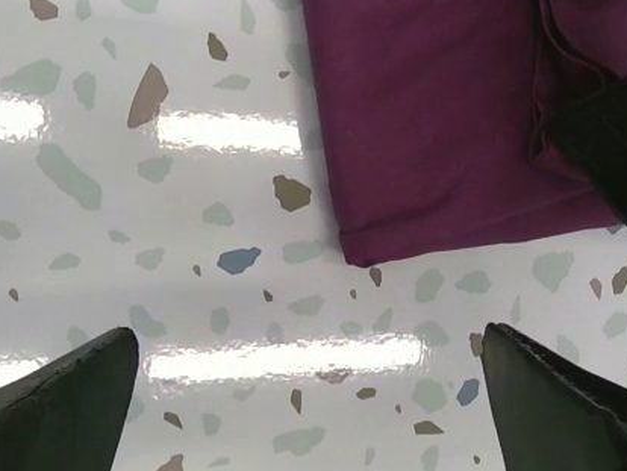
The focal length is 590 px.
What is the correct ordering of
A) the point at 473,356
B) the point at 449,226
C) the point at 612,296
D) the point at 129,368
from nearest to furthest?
the point at 129,368, the point at 449,226, the point at 473,356, the point at 612,296

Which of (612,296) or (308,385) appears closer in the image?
(308,385)

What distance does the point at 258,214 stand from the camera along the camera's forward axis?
10.54 inches

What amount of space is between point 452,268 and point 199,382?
13.6cm

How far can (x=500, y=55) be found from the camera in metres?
0.269

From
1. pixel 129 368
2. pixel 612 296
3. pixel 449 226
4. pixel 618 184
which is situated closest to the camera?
pixel 129 368

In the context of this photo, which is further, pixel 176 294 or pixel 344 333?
pixel 344 333

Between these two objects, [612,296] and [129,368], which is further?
[612,296]

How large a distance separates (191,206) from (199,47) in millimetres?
67

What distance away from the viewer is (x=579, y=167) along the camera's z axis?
0.251 m

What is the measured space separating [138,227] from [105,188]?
21 mm

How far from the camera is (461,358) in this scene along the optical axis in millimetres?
310

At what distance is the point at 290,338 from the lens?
27.9 centimetres

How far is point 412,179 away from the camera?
0.877 ft

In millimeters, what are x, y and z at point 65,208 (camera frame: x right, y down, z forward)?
(-100, -11, 243)

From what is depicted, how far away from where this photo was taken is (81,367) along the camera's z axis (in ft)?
0.386

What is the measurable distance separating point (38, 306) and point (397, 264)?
0.161 metres

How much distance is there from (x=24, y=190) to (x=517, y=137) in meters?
0.215

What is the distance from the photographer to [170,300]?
0.853ft

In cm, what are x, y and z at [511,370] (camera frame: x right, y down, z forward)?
(4.2, 2.9, 12.3)

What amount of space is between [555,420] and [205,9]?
8.52 inches

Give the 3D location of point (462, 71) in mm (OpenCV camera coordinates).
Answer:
(68, -75, 266)

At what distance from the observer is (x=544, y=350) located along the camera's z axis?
0.120 m
